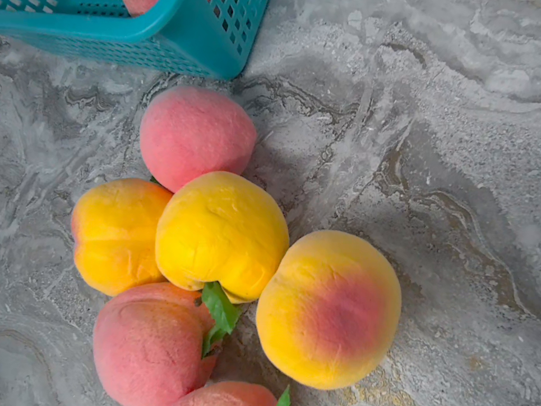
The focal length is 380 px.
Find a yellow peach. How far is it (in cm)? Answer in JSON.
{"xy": [328, 309], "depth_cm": 17.7}
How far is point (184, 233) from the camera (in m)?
0.212
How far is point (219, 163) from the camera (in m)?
0.255
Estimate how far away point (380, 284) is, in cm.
18.6
